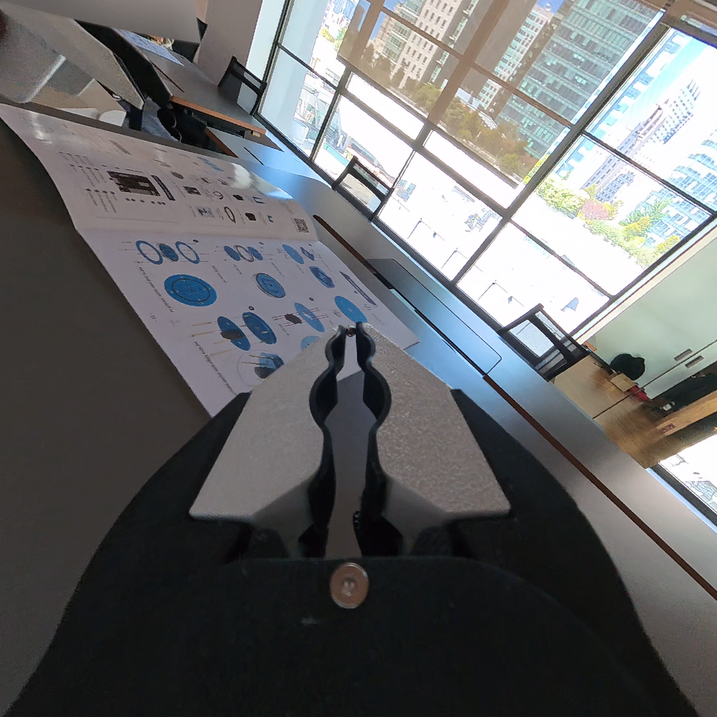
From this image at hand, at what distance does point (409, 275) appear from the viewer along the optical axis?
580mm

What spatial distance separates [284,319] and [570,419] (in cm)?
44.9

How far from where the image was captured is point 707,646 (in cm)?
29.3

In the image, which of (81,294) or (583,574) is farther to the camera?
(81,294)

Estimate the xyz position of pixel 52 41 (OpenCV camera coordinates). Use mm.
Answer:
(-162, -168, 172)

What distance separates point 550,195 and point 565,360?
1.87 meters

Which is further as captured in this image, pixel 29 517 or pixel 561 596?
pixel 29 517

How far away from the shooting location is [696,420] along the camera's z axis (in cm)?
227.4

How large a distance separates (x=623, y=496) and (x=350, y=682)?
1.679 ft

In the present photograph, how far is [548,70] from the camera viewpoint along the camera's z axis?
8.876 feet

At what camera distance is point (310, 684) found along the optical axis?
0.135 feet

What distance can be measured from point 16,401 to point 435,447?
0.20m

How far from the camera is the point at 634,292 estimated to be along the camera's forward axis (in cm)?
243.0

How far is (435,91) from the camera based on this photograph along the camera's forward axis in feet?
10.53

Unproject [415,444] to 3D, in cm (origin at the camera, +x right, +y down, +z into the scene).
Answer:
(1.4, 2.1, 7.9)

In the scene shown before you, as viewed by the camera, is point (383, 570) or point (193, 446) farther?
point (193, 446)

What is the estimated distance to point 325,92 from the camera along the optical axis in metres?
3.89
